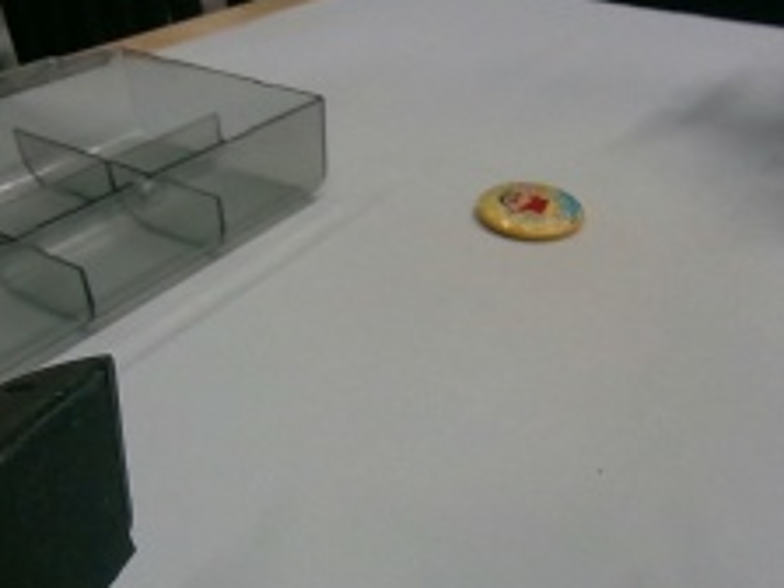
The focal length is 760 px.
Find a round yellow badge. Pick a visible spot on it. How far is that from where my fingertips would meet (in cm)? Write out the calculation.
Where the fingertips would meet: at (492, 407), depth ≈ 11.4 cm
Round yellow badge: at (533, 211), depth ≈ 31.0 cm
Ahead = object depth - fingertip depth = 31.0 - 11.4 = 19.6 cm
Right of the fingertips ≈ 3.4 cm
Down from the fingertips ≈ -6.7 cm
Distance = √(ahead² + right² + down²) = √(19.6² + 3.4² + (-6.7)²) = 21.0 cm
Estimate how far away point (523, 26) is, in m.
0.551
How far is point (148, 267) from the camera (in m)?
0.261
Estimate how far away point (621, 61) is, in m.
0.489
